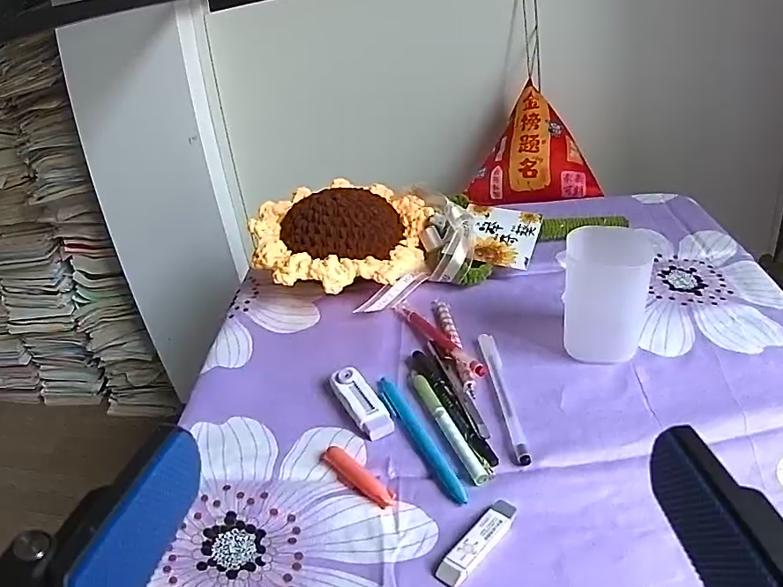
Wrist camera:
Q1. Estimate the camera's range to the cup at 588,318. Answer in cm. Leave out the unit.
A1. 41.5

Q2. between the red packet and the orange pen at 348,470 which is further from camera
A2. red packet

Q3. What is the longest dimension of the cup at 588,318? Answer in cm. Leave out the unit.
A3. 11.2

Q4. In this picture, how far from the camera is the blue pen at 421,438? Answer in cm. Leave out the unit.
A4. 37.2

